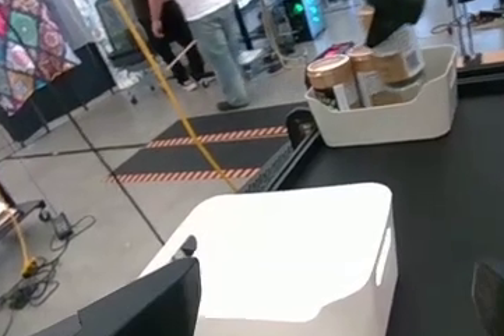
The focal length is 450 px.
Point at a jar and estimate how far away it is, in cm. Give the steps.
Location: (330, 73)
Edges: (326, 57), (339, 108)
Span in pixels = √((339 − 326)² + (108 − 57)²) = 53 px
Actual span ≈ 7.2 cm
Distance = focal length × actual span ÷ span in pixels = 450 × 7.2 ÷ 53 = 61.1 cm
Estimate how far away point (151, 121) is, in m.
4.067
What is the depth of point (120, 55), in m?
5.085
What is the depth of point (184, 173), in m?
2.840
